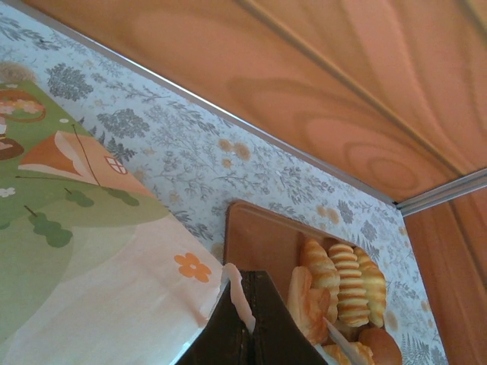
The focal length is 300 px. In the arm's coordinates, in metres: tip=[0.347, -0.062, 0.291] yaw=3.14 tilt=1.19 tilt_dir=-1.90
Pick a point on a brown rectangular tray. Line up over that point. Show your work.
Brown rectangular tray: pixel (264, 239)
Spot straight below the gripper: (105, 336)
Gap right in the image ≈ 0.251 m
Gap up in the image ≈ 0.178 m
Image right, in the arm's axes = (cos(yaw), sin(yaw)) = (cos(3.14), sin(3.14)) = (-1.000, 0.002)
Image up, in the arm's axes = (-sin(yaw), cos(yaw)) = (-0.002, -1.000)
Move = gap right × image right + gap up × image up = 0.251 × (-1.000, 0.002) + 0.178 × (-0.002, -1.000) = (-0.251, -0.177) m
Target = tip + move = (0.347, -0.062) + (-0.251, -0.177) = (0.096, -0.239) m
Length of the move = √((-0.251)² + (-0.177)²) = 0.307 m
Lined up before moving (within 0.02 m)? 0.307 ≥ 0.02, so no
